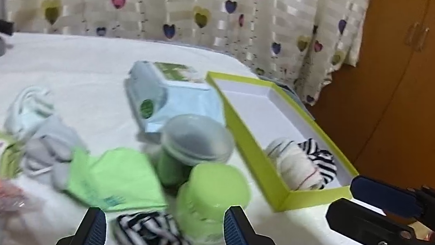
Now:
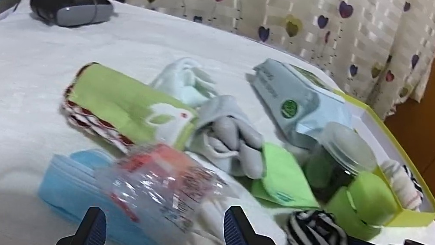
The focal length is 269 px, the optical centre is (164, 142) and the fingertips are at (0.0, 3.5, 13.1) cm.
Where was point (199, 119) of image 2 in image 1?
[22, 143]
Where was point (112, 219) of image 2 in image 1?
out of view
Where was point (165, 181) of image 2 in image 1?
out of view
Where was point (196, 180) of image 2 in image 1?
out of view
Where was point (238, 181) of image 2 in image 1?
[62, 193]
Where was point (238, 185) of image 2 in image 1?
[59, 196]
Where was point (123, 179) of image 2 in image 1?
out of view
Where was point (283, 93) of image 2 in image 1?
[143, 94]
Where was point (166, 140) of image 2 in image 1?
out of view
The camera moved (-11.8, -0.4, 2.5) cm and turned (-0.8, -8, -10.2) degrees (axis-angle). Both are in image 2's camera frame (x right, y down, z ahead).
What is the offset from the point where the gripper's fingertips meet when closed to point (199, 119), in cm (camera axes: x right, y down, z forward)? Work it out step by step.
Same point in image 1: (22, 143)
Lens distortion: too large to triangulate
Depth by eye ≈ 19.8 cm
Right of the camera = (x - centre x) * depth / focal length = (199 - 164) * 19.8 / 269 = 2.6 cm
Down from the camera = (y - centre y) * depth / focal length = (119 - 142) * 19.8 / 269 = -1.7 cm
From the fingertips = (right, down, depth) - fingertips = (2.6, -1.7, 19.8) - (0.0, 3.5, 13.1) = (2.6, -5.2, 6.7) cm
Between the fingers? no
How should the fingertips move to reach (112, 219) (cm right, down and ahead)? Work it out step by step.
Same point in image 1: out of view, so can't triangulate
Depth by eye ≈ 14.6 cm
Right of the camera ≈ -2.9 cm
Down from the camera ≈ 4.4 cm
From the fingertips = (right, down, depth) - fingertips = (-2.9, 4.4, 14.6) - (0.0, 3.5, 13.1) = (-2.9, 0.9, 1.5) cm
Between the fingers? maybe
